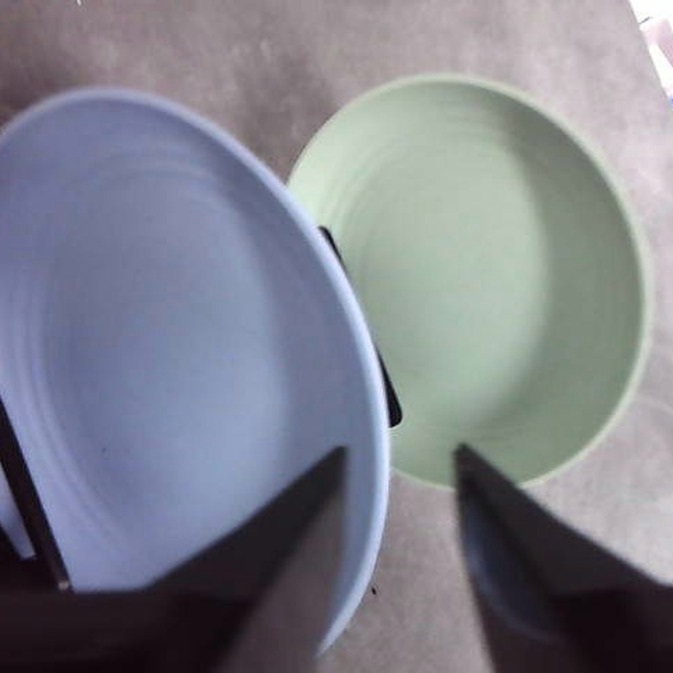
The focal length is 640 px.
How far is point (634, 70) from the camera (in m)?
0.718
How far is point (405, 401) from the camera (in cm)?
32.4
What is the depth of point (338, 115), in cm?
28.3
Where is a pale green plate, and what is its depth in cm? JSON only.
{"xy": [492, 246], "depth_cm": 30.1}
